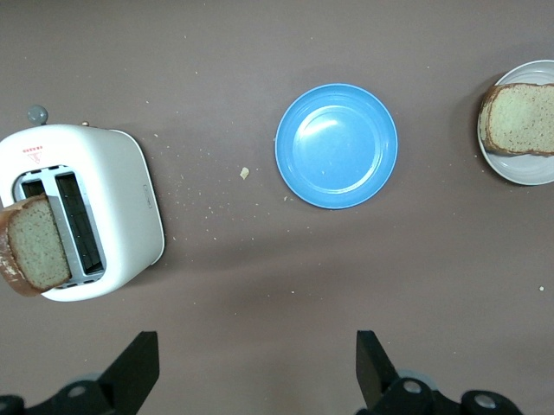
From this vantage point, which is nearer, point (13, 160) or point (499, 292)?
point (13, 160)

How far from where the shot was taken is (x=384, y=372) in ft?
0.375

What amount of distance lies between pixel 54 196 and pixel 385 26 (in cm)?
54.3

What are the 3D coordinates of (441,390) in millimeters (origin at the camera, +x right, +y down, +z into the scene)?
(307, 340, 629)

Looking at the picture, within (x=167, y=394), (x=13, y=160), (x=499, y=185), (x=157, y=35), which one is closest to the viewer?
(x=13, y=160)

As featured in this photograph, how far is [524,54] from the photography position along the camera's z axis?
0.547 meters

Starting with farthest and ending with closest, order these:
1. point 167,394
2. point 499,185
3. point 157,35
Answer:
point 167,394, point 499,185, point 157,35

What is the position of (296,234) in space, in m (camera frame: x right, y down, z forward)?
(0.029, 0.041, 0.582)

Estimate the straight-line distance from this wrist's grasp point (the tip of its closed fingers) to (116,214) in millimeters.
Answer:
328

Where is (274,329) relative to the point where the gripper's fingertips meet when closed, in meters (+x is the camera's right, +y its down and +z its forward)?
(0.001, 0.153, 0.443)

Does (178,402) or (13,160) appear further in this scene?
(178,402)

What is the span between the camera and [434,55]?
0.544 metres

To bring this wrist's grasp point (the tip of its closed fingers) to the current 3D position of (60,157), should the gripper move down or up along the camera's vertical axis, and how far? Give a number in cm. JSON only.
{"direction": "up", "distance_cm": 12.6}

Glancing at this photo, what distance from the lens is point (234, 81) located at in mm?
543

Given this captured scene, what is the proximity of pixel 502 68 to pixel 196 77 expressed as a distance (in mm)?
503

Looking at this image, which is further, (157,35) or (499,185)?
(499,185)

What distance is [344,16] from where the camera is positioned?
0.532 m

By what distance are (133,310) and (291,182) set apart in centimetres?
36.2

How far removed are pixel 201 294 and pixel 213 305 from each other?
0.030 m

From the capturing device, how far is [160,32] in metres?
0.530

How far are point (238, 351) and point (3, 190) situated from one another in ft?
1.432

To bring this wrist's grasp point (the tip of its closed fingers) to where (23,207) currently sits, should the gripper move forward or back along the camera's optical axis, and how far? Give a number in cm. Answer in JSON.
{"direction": "forward", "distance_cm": 20.7}

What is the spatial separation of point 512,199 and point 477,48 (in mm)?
262

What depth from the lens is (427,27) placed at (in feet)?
1.761

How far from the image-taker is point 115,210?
422mm

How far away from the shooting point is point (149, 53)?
53.4cm

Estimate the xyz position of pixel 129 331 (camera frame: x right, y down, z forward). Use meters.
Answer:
(-0.272, 0.218, 0.602)
